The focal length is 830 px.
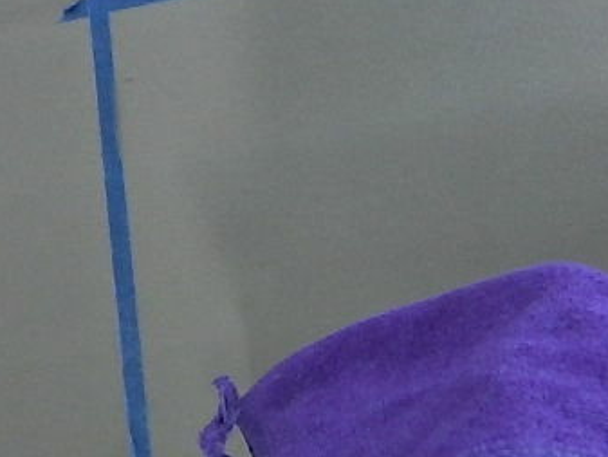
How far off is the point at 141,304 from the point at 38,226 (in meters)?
0.062

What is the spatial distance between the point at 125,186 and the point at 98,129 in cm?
3.0

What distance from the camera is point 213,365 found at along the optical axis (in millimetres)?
374

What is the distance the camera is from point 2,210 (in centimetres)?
39.8

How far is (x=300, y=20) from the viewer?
37.1 centimetres

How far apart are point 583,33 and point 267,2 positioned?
0.138m

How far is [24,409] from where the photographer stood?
1.290ft

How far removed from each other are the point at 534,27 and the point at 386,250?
114 mm

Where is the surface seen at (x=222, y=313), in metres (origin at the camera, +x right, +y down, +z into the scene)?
(-0.036, 0.038, 0.374)

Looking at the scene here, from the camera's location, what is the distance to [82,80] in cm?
39.1

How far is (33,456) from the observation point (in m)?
0.392

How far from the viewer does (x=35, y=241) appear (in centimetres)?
39.4

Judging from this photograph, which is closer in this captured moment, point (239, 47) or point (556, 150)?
point (556, 150)

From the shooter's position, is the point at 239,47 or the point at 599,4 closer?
the point at 599,4

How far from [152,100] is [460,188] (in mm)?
145

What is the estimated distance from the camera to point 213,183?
37.6 centimetres

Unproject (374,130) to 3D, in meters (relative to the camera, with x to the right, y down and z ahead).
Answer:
(0.031, -0.043, 0.363)

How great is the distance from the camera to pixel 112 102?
0.388 metres

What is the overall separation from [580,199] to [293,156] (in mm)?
125

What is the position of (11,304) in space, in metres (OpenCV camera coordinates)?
(-0.137, 0.036, 0.396)

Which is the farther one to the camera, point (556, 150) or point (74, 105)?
point (74, 105)
